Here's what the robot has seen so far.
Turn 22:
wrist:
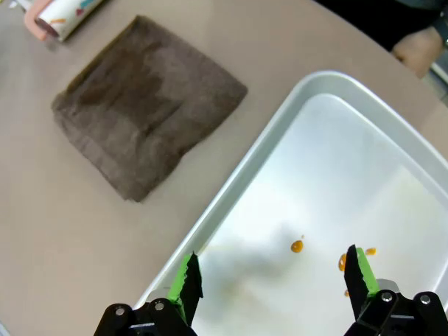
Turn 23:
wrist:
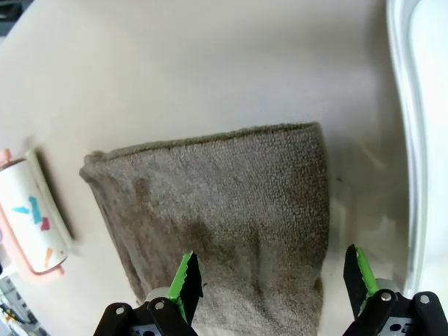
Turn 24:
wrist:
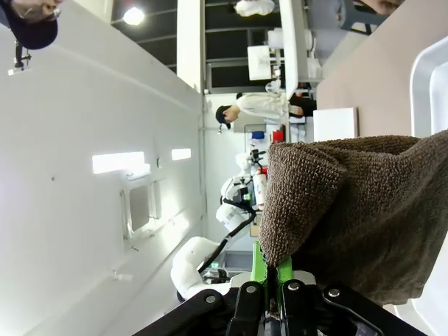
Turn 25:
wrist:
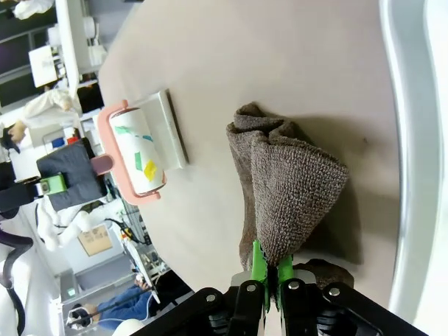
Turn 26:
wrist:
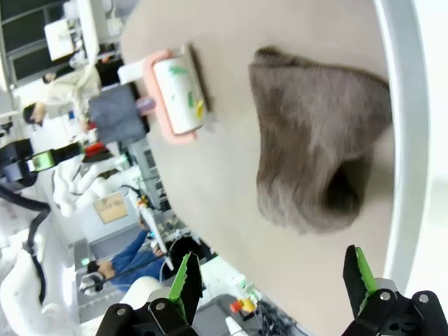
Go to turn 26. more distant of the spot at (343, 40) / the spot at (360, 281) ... spot at (343, 40)
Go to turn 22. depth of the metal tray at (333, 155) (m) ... 0.253
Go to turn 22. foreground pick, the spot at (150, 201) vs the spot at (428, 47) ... spot at (150, 201)
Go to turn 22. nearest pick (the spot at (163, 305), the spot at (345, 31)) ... spot at (163, 305)
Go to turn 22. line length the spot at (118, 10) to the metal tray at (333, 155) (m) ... 0.316
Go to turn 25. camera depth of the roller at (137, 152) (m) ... 0.307
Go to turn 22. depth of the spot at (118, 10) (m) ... 0.293
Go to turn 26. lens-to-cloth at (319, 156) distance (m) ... 0.188
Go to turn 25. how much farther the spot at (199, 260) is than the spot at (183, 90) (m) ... 0.173
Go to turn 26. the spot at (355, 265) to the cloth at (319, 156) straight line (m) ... 0.096
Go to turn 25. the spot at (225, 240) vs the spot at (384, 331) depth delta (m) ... 0.284
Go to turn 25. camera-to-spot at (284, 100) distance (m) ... 0.186
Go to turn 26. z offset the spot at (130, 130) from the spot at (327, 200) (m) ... 0.185
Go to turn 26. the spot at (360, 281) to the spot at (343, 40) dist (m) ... 0.154
